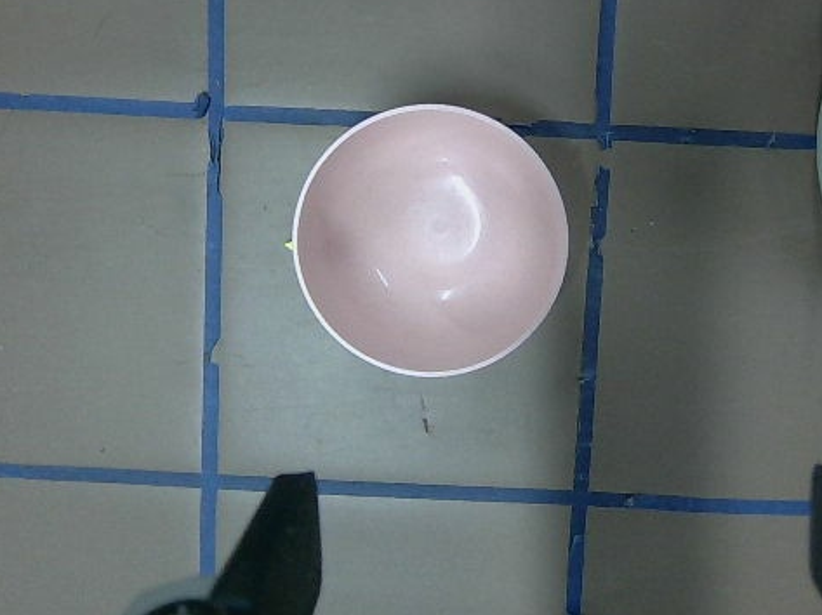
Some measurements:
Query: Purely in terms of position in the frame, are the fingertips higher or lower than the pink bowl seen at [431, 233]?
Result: Lower
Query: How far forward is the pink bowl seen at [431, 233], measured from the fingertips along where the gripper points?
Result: 33.6 cm
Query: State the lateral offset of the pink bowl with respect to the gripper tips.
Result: Left by 5.3 cm
